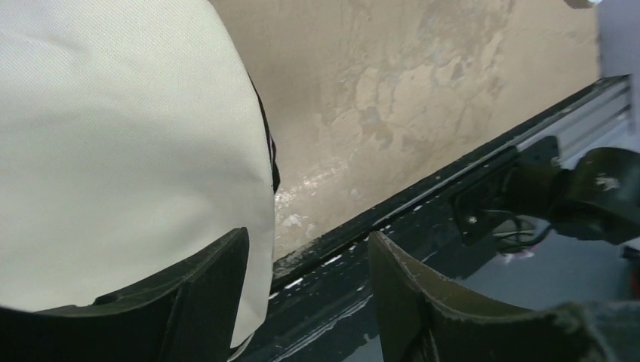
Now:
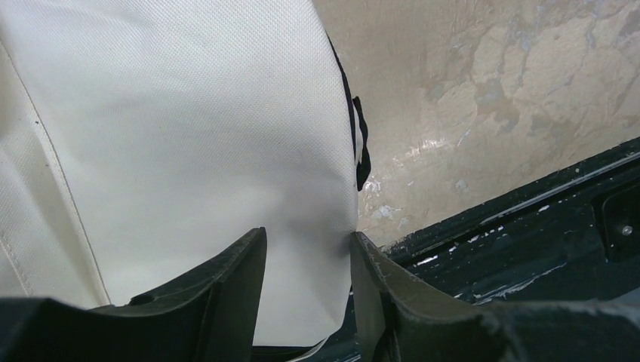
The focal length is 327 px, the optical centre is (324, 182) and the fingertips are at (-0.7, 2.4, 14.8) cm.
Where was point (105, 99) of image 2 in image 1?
[26, 118]
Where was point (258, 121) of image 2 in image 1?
[187, 136]
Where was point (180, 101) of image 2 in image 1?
[111, 119]
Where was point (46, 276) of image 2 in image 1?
out of view
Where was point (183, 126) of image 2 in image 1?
[113, 142]
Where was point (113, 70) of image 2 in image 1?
[41, 90]
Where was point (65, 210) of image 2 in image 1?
out of view
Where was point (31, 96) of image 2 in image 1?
out of view
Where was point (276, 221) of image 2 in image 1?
[204, 227]
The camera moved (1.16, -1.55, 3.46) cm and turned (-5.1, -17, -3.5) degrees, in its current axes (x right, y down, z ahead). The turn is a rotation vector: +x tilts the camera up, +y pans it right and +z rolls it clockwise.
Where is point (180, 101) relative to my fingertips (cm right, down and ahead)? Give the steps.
Same point in image 1: (111, 119)
Lens distortion: small
With the camera's turn undone = (111, 119) rotated by (5.1, 17, 3.5) degrees = (231, 89)
Shift in x = 231 - 180 = 51 px
Pixels from centre = 231 - 324 = -93 px
Depth = (focal length * move right - pixels from centre * move ahead) / shift = (327 * 1.16 - (-93) * 3.46) / 51 = (379.32 - (-321.78)) / 51 = 701.1 / 51 = 13.7 cm
Right of the camera = (x - centre x) * depth / focal length = (180 - 324) * 13.7 / 327 = -6.0 cm
Down from the camera = (y - centre y) * depth / focal length = (101 - 182) * 13.7 / 327 = -3.4 cm
From the fingertips = (right, down, depth) - fingertips = (-6.0, -3.4, 13.7) - (-0.7, 2.4, 14.8) = (-5.3, -5.8, -1.1) cm
Is that point where the fingertips would close? no
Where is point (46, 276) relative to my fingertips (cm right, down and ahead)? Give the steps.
Same point in image 1: out of view, so can't triangulate
Depth ~ 18.3 cm
Right of the camera ~ -15.8 cm
Down from the camera ~ 5.3 cm
From the fingertips = (right, down, depth) - fingertips = (-15.8, 5.3, 18.3) - (-0.7, 2.4, 14.8) = (-15.1, 2.9, 3.5) cm
Is that point where the fingertips would close? no
